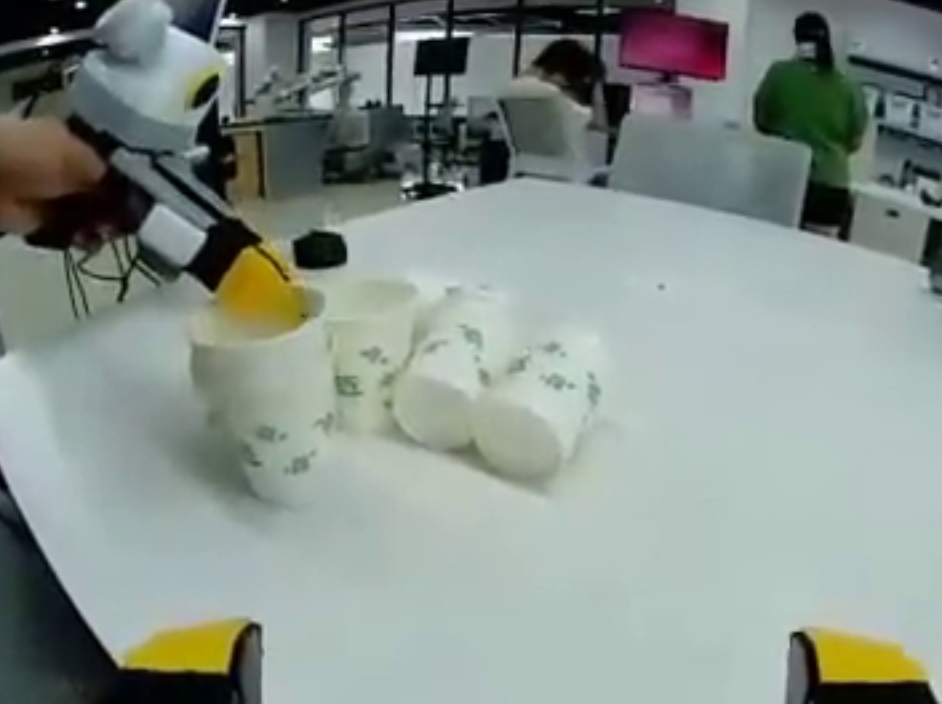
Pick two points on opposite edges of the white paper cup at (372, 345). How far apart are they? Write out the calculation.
Physical size ≈ 9.6 cm
Edge pixels: (372, 281), (372, 430)
Size in pixels = 430 − 281 = 149 px
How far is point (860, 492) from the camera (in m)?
0.305
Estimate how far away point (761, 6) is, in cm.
405.7
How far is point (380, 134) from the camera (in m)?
4.842
